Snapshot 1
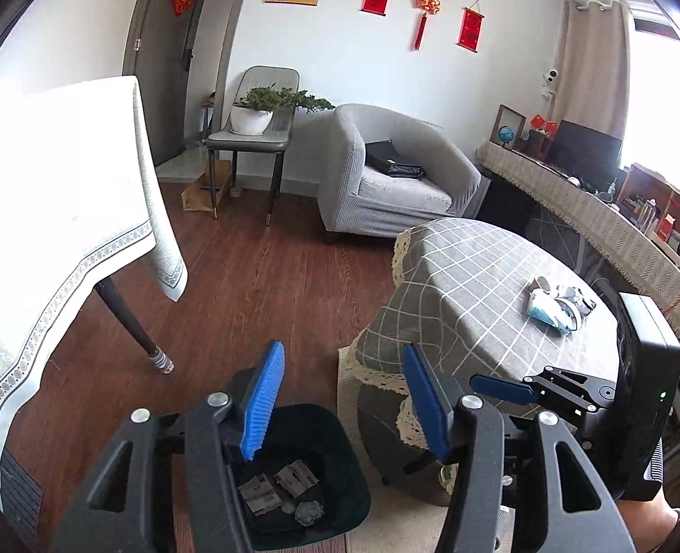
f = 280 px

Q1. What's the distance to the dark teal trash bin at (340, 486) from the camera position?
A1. 0.401 m.

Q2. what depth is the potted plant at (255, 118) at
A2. 1.146 m.

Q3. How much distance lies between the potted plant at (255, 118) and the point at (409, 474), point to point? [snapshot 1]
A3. 1.479 m.

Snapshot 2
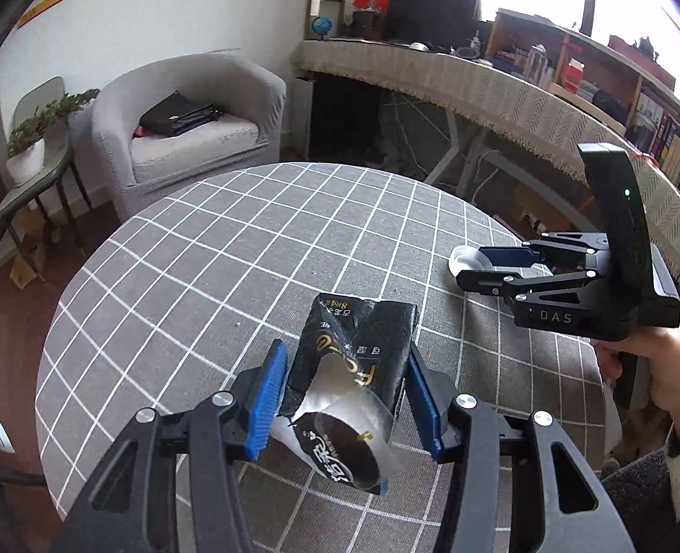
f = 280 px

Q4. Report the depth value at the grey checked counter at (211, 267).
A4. 0.195 m.

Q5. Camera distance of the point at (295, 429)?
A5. 0.094 m.

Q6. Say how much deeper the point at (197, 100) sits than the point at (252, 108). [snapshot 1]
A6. 0.910 m.

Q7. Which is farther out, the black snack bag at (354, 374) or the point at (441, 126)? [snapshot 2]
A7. The point at (441, 126).

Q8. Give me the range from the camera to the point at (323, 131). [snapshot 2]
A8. 1.375 m.

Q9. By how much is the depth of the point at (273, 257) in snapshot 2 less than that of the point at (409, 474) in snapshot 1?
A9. 0.242 m.

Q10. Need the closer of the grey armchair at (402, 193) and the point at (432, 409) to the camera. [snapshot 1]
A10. The point at (432, 409).

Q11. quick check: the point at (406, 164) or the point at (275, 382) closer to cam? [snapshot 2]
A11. The point at (275, 382).

